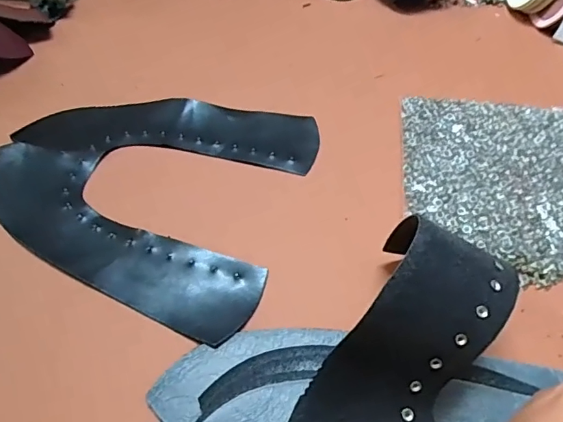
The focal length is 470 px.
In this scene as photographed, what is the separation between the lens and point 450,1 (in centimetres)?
57.1

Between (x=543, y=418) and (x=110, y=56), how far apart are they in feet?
1.648

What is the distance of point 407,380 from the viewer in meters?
0.247

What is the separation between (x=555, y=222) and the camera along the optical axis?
0.362 meters

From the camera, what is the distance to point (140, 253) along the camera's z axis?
0.351 meters

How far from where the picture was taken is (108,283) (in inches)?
13.14

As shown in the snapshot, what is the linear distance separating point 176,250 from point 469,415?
0.712ft

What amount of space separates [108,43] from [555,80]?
1.528 ft

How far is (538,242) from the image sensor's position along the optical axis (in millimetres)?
353

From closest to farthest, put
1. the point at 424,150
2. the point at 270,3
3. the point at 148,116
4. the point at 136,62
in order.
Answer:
the point at 424,150
the point at 148,116
the point at 136,62
the point at 270,3

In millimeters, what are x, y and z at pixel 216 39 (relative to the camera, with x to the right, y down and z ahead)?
(-76, -198, 550)

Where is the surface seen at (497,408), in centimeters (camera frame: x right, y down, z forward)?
(12.1, 11.2, 27.7)

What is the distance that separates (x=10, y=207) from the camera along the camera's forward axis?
385 mm

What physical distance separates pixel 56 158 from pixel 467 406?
1.226 ft

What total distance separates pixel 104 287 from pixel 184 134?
0.165 m

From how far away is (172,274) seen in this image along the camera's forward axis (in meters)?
0.339

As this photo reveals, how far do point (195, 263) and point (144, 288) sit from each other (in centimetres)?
4.1

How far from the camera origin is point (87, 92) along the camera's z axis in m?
0.481

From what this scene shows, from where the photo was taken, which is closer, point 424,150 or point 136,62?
point 424,150

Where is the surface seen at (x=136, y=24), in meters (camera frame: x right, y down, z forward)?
(-0.173, -0.221, 0.555)

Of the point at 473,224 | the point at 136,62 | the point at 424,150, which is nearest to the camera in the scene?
the point at 473,224

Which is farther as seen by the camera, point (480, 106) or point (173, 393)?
point (480, 106)

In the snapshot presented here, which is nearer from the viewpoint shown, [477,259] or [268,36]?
[477,259]
